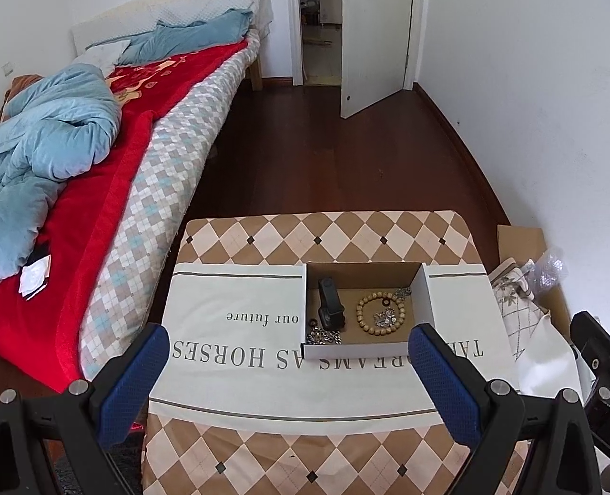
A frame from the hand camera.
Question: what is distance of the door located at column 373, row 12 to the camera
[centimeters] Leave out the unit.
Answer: 123.0

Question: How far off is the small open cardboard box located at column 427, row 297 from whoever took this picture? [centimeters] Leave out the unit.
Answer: 38.0

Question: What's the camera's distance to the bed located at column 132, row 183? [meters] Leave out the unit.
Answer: 0.589

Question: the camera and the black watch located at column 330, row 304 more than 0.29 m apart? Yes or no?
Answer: yes

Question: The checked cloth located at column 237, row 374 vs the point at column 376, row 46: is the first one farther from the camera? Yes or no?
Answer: no

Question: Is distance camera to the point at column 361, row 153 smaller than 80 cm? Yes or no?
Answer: no

